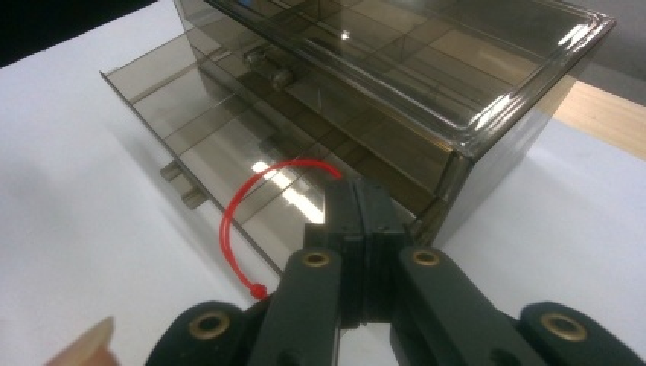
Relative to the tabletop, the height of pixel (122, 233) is 0.0 cm.
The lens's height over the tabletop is 19.8 cm.
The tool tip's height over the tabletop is 10.2 cm.
